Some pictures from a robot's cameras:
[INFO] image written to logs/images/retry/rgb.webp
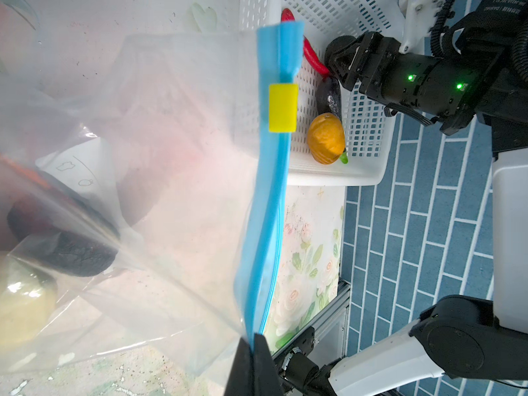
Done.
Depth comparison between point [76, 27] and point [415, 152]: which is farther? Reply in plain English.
As for point [76, 27] and point [415, 152], the farther away is point [415, 152].

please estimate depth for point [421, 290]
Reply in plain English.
The distance from the camera to point [421, 290] is 57.9 centimetres.

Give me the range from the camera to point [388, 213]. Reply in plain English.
Seen from the camera, point [388, 213] lies at a depth of 60.8 centimetres.

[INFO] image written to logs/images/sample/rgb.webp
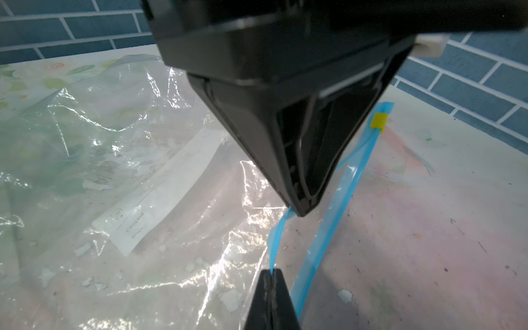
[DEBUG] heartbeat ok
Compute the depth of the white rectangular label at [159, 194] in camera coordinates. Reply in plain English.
In this image, the depth of the white rectangular label at [159, 194] is roughly 19.4 centimetres.

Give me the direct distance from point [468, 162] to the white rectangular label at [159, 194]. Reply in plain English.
The white rectangular label at [159, 194] lies at a distance from point [468, 162] of about 42.8 centimetres.

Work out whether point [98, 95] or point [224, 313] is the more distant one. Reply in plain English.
When point [98, 95] and point [224, 313] are compared by camera distance, the farther is point [98, 95].

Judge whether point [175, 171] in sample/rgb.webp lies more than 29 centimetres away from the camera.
no

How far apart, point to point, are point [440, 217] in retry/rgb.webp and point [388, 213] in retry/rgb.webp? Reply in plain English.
The 3D distance between point [440, 217] in retry/rgb.webp and point [388, 213] in retry/rgb.webp comes to 10.6 centimetres.

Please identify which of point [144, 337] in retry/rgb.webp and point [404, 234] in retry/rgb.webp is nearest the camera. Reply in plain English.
Out of point [144, 337] in retry/rgb.webp and point [404, 234] in retry/rgb.webp, closest to the camera is point [144, 337] in retry/rgb.webp.

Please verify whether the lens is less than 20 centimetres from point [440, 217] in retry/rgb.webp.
no

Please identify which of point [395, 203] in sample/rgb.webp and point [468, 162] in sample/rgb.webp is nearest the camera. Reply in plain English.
Out of point [395, 203] in sample/rgb.webp and point [468, 162] in sample/rgb.webp, closest to the camera is point [395, 203] in sample/rgb.webp.

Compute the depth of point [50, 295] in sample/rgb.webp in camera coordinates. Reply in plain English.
From the lens, point [50, 295] in sample/rgb.webp is about 13.7 centimetres away.

